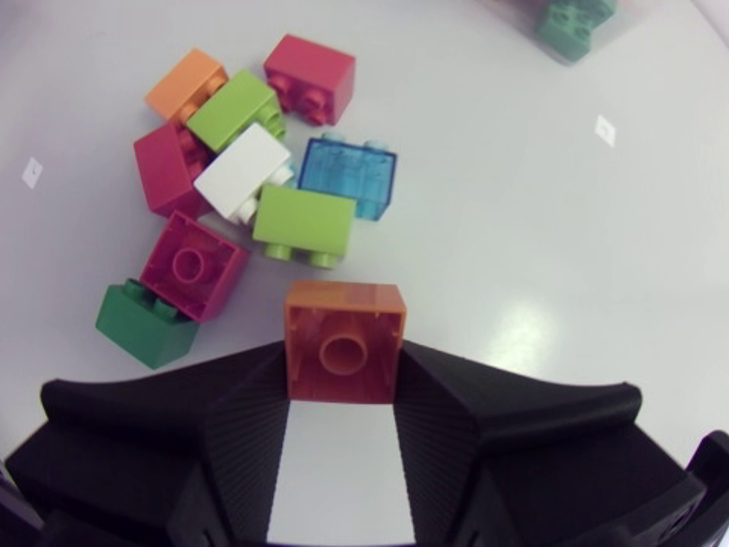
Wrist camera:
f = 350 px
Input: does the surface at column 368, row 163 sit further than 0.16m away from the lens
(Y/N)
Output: N
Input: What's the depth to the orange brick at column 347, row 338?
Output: around 0.093m
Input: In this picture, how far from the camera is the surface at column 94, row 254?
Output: around 0.132m
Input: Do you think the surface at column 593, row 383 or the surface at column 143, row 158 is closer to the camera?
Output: the surface at column 143, row 158
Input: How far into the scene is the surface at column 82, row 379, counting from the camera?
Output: around 0.129m
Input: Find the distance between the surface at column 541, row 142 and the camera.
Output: around 0.152m
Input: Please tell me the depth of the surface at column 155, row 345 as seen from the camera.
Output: around 0.104m
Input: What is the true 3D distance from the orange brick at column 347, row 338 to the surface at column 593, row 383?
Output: around 0.148m
